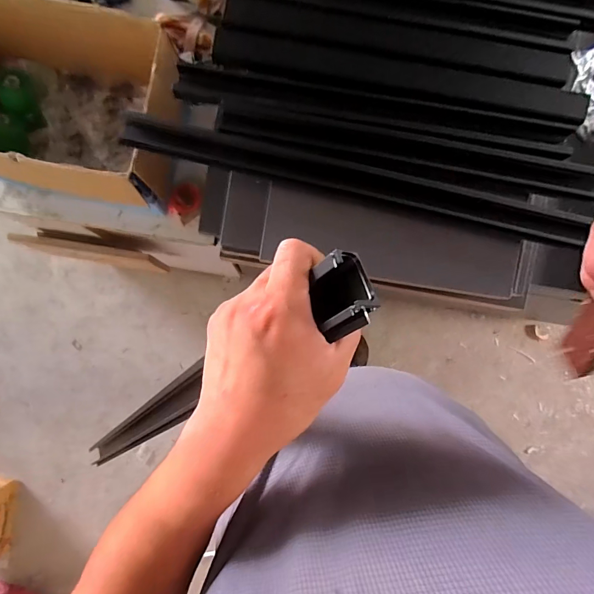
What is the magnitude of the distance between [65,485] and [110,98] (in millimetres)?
1397

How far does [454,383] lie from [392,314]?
0.351 metres

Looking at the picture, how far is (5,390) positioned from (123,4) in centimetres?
133.7

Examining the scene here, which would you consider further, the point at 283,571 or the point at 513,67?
the point at 513,67

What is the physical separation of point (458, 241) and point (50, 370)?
145.1 cm

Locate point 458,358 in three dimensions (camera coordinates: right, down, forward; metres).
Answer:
(0.613, 0.247, 1.467)

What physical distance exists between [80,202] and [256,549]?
70.1 cm

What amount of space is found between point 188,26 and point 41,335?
3.840 feet

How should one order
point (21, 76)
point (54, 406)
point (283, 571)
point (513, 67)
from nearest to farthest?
point (283, 571) → point (513, 67) → point (21, 76) → point (54, 406)

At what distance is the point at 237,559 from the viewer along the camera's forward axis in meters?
0.238

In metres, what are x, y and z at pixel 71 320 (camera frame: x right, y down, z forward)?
(-0.871, 0.093, 1.350)

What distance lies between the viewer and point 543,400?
4.800ft

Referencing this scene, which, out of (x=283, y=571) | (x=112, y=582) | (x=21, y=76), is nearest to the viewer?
(x=283, y=571)

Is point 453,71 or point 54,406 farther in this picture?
point 54,406

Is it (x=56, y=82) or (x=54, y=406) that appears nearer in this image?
(x=56, y=82)

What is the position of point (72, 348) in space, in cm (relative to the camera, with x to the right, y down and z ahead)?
(-87.2, 20.4, 135.0)

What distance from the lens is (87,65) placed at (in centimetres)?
66.4

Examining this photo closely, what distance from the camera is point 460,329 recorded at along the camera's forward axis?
1.474 meters

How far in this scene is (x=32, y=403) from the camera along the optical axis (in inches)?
51.65

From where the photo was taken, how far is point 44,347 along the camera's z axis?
4.364 ft

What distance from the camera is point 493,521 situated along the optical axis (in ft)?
0.720

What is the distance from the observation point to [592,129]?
2.329 ft

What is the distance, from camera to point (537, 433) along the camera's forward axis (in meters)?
1.491
